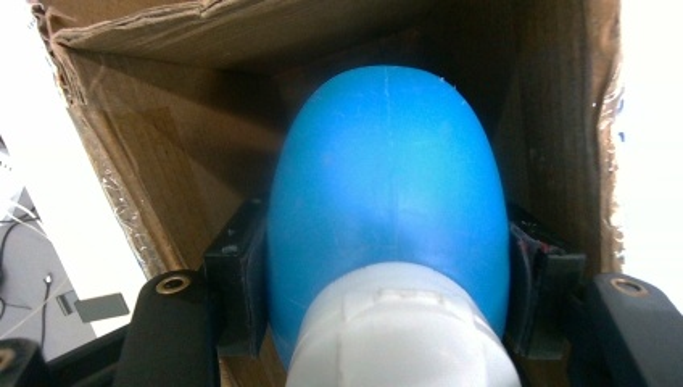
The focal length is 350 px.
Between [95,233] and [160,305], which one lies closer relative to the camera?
[160,305]

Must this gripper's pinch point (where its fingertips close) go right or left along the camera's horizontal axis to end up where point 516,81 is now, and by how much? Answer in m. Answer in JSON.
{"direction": "right", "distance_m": 0.038}

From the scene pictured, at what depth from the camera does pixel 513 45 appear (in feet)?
0.304

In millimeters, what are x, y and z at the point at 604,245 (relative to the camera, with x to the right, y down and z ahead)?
(54, 11, 71)

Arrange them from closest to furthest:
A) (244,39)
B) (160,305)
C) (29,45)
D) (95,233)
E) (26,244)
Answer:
1. (160,305)
2. (244,39)
3. (29,45)
4. (95,233)
5. (26,244)

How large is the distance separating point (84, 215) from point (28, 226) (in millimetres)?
1019

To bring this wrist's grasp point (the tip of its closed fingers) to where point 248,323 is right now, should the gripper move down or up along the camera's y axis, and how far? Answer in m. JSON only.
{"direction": "down", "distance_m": 0.019}

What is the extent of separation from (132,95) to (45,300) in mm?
1364

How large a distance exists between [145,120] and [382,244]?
0.064m

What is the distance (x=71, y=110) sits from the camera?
6.7 centimetres

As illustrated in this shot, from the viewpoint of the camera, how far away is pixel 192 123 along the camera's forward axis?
10.6 centimetres

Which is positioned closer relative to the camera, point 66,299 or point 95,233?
point 95,233

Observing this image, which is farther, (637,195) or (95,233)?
(95,233)

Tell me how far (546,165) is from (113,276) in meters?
0.326

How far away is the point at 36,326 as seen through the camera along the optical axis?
1.101 metres

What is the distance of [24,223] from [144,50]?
4.188ft

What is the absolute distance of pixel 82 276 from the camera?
0.963ft

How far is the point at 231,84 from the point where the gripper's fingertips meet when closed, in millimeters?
83

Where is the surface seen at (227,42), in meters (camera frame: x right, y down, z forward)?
(-0.031, -0.042, 0.096)

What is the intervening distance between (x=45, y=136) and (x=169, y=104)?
24.0 centimetres

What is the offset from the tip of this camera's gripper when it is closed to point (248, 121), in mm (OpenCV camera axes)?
(-51, -40, 44)

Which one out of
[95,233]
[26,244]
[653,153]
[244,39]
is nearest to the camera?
[244,39]

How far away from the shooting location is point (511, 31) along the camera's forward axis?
92mm

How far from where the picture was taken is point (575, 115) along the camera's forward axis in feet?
0.228

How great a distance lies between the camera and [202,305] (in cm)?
6.1

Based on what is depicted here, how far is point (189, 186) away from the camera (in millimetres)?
96

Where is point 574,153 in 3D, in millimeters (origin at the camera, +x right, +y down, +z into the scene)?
(49, -9, 73)
